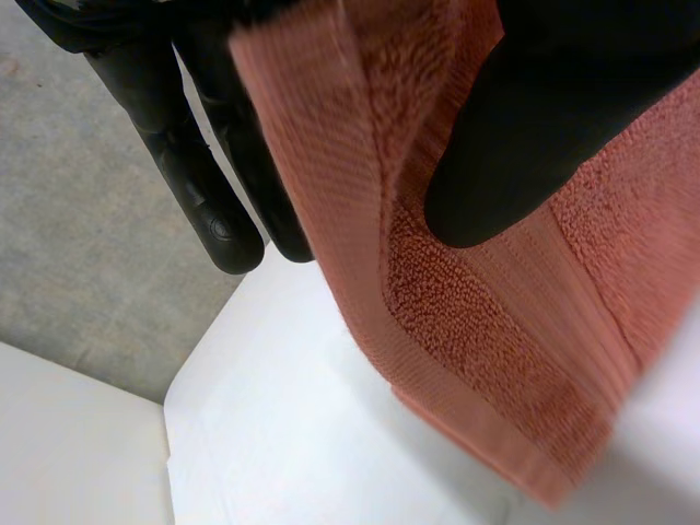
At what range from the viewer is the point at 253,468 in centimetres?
41.3

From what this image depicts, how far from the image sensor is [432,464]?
0.28m

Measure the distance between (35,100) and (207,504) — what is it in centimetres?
53.7

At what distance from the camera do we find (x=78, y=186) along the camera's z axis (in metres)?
0.59

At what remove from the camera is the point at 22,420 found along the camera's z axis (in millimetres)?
479

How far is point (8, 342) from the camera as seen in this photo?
0.60 metres

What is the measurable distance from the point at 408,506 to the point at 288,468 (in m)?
0.14

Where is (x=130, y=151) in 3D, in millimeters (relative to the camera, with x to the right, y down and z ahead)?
(-315, -164, 609)

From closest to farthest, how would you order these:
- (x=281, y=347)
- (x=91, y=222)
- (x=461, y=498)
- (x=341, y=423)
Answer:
1. (x=461, y=498)
2. (x=341, y=423)
3. (x=281, y=347)
4. (x=91, y=222)

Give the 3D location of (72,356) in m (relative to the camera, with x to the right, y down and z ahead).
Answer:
(-0.417, 0.135, 0.638)

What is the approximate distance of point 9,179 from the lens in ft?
1.82

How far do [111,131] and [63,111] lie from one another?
0.06 m

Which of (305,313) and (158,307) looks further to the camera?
(158,307)

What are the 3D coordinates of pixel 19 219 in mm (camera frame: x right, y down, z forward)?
(-444, -63, 568)

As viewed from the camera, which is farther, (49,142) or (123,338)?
(123,338)

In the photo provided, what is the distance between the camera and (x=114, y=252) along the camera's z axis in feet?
2.07

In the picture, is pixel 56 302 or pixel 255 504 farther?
pixel 56 302

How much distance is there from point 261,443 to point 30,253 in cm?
43.1

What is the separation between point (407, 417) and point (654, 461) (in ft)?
0.51

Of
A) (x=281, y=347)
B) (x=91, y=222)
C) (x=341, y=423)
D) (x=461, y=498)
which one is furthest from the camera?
(x=91, y=222)

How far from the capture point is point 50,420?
50.5 centimetres

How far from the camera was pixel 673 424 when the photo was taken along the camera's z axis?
0.664 ft

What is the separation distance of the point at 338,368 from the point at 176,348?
0.41 metres
